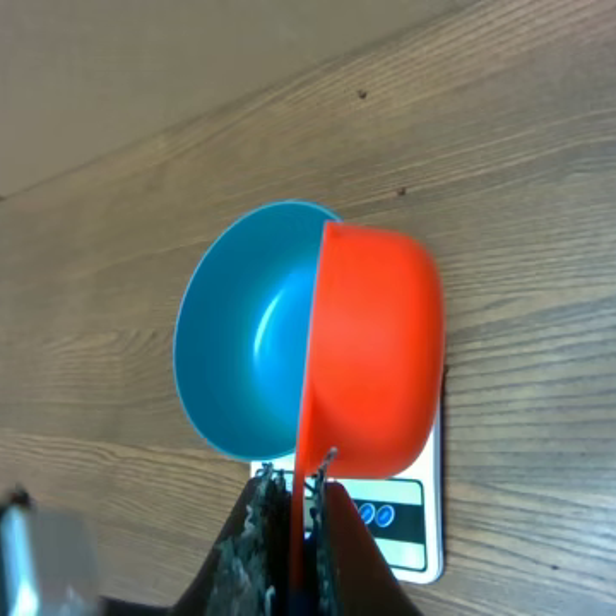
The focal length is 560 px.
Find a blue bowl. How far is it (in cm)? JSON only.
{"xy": [242, 322], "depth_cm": 43.0}
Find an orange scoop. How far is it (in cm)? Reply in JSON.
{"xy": [372, 387], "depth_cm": 10.2}
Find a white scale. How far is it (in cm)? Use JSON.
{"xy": [397, 502], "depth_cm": 35.5}
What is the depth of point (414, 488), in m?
0.350
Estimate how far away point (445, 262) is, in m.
0.401
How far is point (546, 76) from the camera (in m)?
0.392
